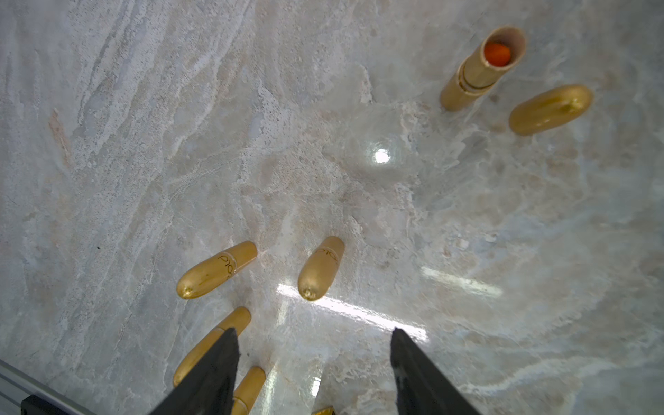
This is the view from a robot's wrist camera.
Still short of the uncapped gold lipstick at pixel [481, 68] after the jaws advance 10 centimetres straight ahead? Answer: No.
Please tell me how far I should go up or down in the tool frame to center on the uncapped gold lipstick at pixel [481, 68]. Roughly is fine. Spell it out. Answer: Nine centimetres up.
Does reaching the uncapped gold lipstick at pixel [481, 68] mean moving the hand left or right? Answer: Right.
